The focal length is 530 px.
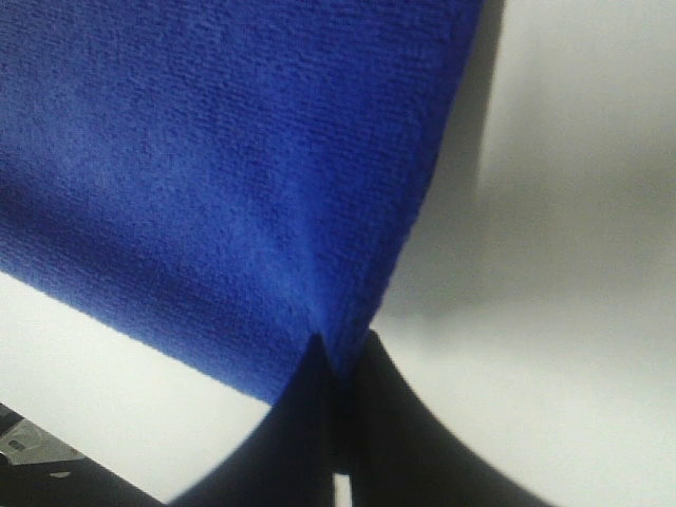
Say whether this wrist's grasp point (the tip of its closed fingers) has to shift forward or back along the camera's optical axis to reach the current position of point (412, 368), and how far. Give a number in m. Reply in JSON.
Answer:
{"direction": "forward", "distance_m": 0.031}

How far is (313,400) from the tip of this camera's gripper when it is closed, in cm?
3.4

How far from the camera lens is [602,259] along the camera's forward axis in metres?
0.115

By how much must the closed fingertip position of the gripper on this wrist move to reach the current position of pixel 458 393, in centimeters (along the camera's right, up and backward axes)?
(3.4, -1.3, -2.8)

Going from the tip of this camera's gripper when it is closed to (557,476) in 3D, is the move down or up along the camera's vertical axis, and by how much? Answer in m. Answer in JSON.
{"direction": "down", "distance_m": 0.035}

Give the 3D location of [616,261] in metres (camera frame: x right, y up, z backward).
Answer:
(0.059, -0.006, -0.114)

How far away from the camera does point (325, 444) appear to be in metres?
0.077

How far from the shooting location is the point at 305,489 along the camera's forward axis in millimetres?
63

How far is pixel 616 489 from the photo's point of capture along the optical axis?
14.0cm

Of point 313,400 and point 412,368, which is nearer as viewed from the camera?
point 313,400

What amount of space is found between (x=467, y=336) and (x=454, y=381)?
0.66 inches

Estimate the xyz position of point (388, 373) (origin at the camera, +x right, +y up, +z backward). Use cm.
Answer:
(0.9, -2.5, -9.6)

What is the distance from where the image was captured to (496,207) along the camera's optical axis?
12.0 cm

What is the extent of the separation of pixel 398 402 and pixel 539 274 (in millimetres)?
54

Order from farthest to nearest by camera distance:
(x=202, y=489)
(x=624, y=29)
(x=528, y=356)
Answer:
(x=528, y=356)
(x=624, y=29)
(x=202, y=489)

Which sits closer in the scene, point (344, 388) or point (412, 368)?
point (344, 388)

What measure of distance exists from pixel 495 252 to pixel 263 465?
7.7cm

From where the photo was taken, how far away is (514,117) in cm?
11.1

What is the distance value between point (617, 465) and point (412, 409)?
0.084 metres

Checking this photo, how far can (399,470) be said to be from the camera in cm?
6.8

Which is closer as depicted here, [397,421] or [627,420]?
[397,421]

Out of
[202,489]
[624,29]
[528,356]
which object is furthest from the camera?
[528,356]

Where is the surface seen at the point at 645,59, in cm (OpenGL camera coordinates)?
(5.6, 3.2, -9.6)

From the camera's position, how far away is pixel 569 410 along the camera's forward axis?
0.135 meters

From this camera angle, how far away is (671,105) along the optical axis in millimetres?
98

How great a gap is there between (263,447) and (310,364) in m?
0.026

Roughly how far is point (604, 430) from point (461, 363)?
3.8 centimetres
